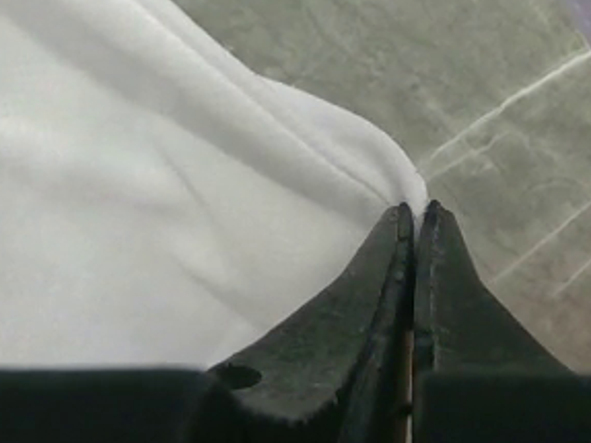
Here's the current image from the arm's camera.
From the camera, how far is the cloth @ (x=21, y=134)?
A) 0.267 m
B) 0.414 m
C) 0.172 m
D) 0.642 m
C
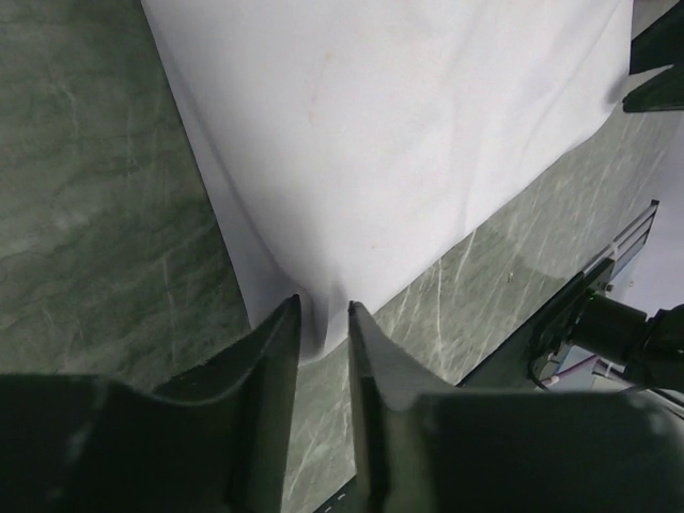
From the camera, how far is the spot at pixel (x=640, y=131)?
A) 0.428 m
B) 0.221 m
A
